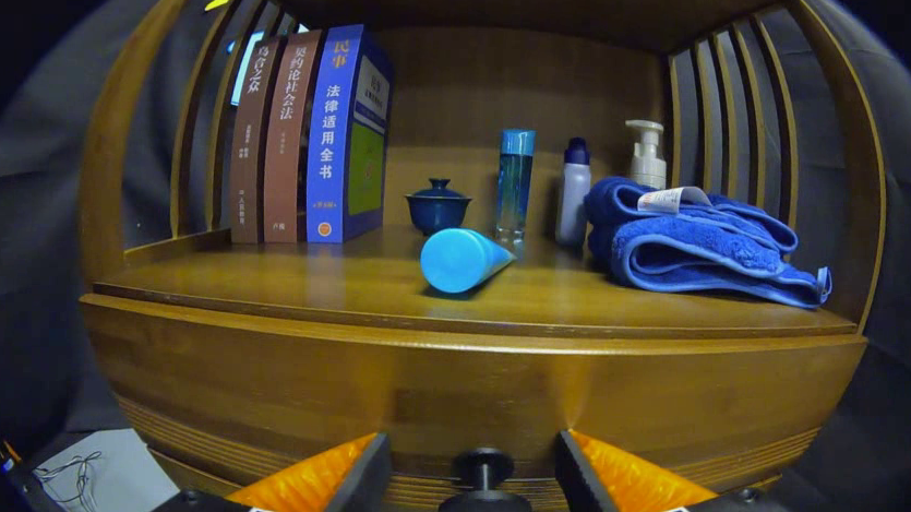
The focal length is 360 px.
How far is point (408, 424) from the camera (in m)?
0.135
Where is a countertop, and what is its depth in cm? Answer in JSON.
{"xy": [315, 290], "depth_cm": 16.4}
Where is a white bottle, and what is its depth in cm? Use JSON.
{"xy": [574, 189], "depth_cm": 36.3}
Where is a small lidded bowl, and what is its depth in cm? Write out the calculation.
Position in the image: (439, 205)
Edges: (409, 212), (467, 197)
Apparent size = sqrt((467 - 409)**2 + (212 - 197)**2) = 60 px
Physical size ~ 6.4 cm
Depth = focal length * physical size / apparent size = 360 * 6.4 / 60 = 38.4 cm
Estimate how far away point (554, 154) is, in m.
0.442
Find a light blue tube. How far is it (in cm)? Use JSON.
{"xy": [464, 260], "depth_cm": 16.6}
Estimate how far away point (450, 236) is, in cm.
16.4
